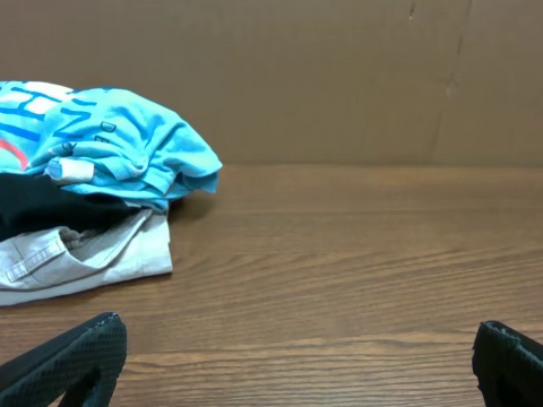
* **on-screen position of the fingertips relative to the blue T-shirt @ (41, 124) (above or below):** Below.
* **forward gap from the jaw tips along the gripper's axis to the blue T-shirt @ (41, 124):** 29 centimeters.
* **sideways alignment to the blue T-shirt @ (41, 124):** Left by 26 centimeters.
